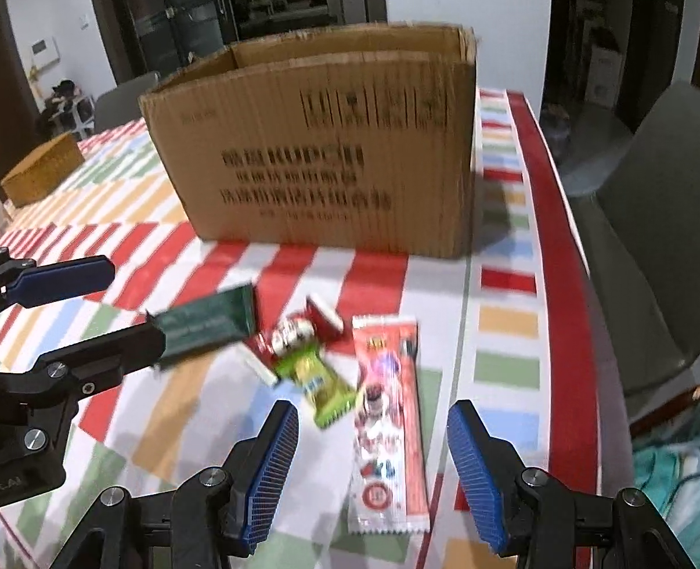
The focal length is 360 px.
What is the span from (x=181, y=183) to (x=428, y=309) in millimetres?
212

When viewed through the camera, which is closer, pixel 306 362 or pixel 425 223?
pixel 306 362

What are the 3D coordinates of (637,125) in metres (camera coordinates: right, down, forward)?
(2.228, -1.329, 1.942)

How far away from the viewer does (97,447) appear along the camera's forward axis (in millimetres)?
183

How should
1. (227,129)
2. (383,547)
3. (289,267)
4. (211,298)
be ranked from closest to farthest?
(383,547) < (227,129) < (211,298) < (289,267)

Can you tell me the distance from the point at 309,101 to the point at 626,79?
3.435 meters

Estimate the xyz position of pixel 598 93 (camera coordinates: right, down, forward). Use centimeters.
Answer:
(215.4, -177.0, 228.9)

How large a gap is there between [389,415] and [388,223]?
0.127 metres

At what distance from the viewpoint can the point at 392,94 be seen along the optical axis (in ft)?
0.547

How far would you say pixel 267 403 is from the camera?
0.644 feet

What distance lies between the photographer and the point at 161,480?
0.550 ft

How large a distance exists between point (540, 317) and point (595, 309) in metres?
0.045

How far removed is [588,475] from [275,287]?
23.7 cm

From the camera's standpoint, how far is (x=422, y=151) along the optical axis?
7.44 inches

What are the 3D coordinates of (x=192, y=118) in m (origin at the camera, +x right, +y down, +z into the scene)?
(-0.107, -0.113, 0.206)

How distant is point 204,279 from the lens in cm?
27.6

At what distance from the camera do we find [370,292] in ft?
0.795

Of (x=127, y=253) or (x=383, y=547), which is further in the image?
(x=127, y=253)

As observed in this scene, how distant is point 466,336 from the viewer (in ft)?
0.684

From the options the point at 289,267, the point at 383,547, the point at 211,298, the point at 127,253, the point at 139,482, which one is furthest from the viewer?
the point at 127,253

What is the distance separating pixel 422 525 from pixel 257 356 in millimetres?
133

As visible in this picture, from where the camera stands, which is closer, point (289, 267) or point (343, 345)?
point (343, 345)

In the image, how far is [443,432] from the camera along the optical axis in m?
0.171
